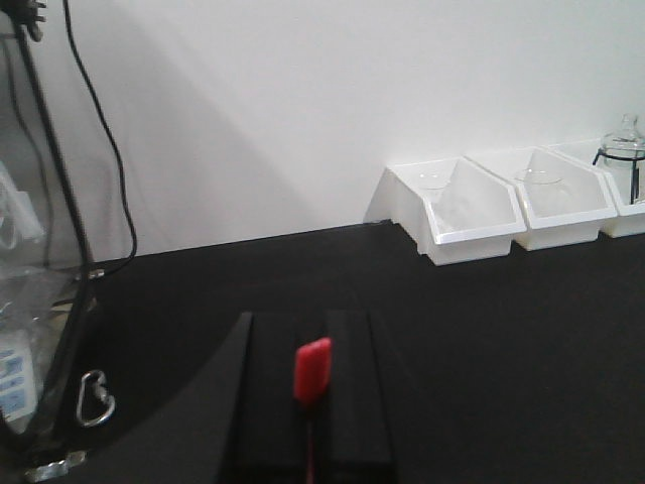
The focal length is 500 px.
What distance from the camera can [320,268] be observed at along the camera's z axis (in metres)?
0.837

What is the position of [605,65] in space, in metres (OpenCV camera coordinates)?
(0.564, -0.298, 0.964)

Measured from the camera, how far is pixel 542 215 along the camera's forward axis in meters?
0.940

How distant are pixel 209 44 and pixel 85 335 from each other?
485mm

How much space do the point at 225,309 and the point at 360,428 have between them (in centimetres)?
69.4

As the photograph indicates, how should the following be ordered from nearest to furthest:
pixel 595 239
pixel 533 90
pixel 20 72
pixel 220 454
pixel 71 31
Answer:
1. pixel 220 454
2. pixel 20 72
3. pixel 71 31
4. pixel 595 239
5. pixel 533 90

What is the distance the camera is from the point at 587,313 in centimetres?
67.6

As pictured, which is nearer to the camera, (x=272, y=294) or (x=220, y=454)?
(x=220, y=454)

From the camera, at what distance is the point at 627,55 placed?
38.03 inches

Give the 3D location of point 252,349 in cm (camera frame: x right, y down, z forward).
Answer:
(-1.2, 2.5, 9.7)

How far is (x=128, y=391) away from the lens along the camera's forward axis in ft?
1.969

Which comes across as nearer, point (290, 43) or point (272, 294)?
point (272, 294)

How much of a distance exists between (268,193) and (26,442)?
578 millimetres

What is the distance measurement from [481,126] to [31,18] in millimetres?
758

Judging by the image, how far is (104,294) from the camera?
81.1 cm

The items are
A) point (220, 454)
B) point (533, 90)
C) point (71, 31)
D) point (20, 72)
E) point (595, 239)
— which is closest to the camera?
point (220, 454)

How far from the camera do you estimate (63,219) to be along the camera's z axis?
0.709 meters

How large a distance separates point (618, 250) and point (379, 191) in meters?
0.414

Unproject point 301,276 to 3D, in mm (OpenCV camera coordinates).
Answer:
(-16, 94, 817)

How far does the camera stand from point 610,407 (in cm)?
52.8

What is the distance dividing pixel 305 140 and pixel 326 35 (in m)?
0.181

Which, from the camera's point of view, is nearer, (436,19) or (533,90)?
(436,19)

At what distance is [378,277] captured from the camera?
79.9cm
